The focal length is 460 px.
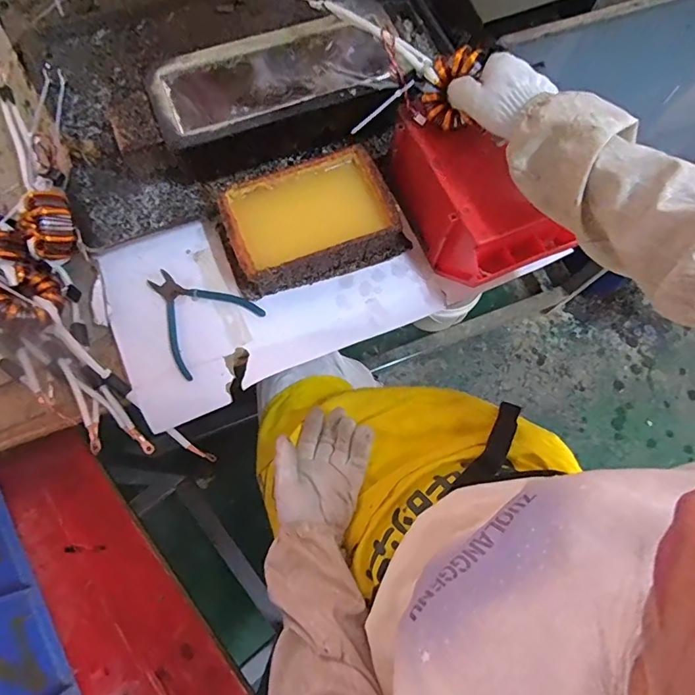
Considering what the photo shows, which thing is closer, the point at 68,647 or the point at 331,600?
the point at 331,600

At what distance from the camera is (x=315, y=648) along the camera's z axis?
403 millimetres

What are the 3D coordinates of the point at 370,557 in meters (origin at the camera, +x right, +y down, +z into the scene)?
(0.023, 0.208, 0.457)

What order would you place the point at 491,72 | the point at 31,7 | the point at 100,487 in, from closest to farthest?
the point at 491,72, the point at 100,487, the point at 31,7

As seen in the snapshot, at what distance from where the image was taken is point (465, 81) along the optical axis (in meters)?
0.479

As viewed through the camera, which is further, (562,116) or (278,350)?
(278,350)

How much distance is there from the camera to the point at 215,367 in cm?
56.8

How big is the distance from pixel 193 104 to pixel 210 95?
0.026 m

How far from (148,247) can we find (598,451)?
4.294 feet

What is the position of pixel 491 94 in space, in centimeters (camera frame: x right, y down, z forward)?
(14.3, -25.2, 45.9)

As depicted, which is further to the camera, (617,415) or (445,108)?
(617,415)

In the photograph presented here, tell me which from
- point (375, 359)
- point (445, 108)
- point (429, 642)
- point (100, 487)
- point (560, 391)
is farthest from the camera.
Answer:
point (560, 391)

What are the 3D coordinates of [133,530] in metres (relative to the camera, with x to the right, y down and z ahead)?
(-0.271, 0.232, 0.584)

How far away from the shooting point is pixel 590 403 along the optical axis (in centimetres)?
139.8

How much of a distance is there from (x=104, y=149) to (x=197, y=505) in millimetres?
732

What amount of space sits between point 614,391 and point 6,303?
151.2 centimetres

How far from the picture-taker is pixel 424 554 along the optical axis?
409mm

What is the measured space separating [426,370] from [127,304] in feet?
3.155

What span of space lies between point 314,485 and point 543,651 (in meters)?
0.330

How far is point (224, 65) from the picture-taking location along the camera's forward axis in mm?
612

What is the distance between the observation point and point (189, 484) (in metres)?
1.020

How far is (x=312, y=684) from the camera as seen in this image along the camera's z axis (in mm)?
387

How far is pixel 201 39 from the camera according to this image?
715 mm
